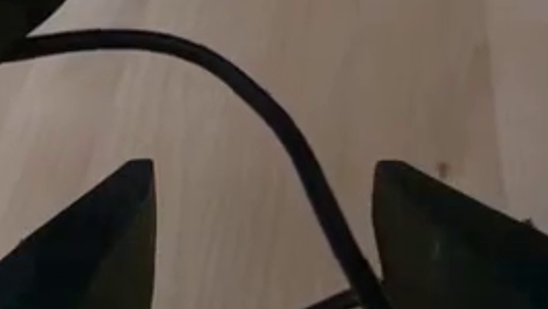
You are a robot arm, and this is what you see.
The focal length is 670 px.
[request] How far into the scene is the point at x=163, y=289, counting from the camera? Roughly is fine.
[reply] 0.20 m
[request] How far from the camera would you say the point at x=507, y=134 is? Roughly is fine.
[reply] 0.20 m
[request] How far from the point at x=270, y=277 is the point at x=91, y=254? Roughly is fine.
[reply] 0.12 m
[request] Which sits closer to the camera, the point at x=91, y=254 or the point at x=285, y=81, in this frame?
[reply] the point at x=91, y=254
